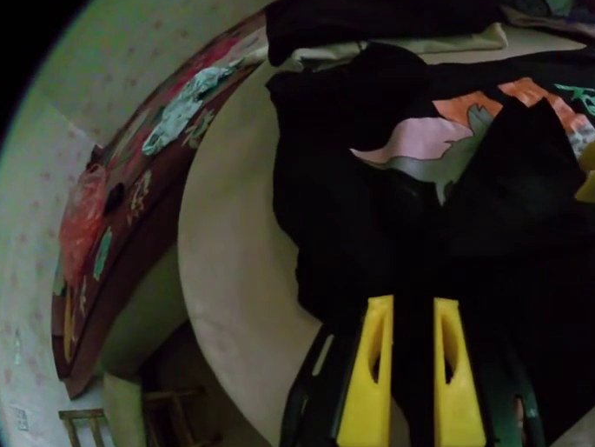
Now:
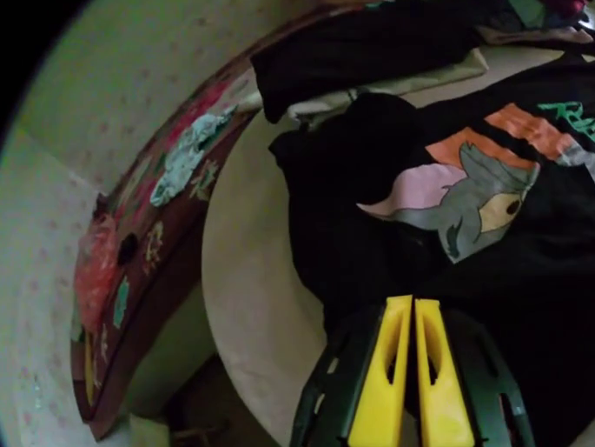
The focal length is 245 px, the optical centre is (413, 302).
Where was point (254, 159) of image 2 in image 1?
[250, 102]
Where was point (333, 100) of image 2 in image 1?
[342, 50]
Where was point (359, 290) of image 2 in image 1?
[339, 236]
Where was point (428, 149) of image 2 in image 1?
[435, 103]
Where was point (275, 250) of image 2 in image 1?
[257, 193]
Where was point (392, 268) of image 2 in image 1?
[379, 216]
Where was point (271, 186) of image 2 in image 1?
[263, 130]
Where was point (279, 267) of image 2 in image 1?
[257, 211]
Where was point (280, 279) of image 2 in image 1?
[257, 223]
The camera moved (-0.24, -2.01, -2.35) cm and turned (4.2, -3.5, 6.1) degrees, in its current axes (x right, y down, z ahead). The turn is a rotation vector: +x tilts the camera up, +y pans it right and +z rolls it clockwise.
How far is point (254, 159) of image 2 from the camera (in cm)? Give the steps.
Match in image 1: (250, 102)
Lens distortion: too large to triangulate
Depth ≈ 30.1 cm
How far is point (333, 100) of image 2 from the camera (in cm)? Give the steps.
Match in image 1: (342, 50)
Lens distortion: too large to triangulate
Depth ≈ 24.4 cm
